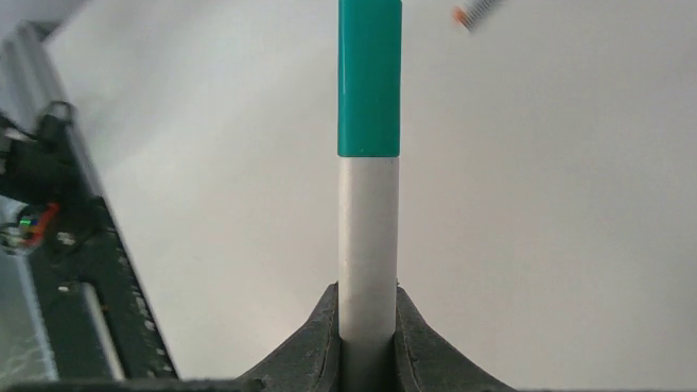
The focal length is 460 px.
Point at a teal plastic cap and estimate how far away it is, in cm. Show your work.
Location: (370, 9)
Endpoints: (338, 73), (400, 73)
Apparent span = 400 - 338 = 62 px
Real span ≈ 1.2 cm
Depth = focal length × real span / apparent span = 460 × 1.2 / 62 = 8.9 cm
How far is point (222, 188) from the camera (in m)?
0.446
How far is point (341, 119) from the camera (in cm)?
8.9
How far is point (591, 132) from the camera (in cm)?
33.5
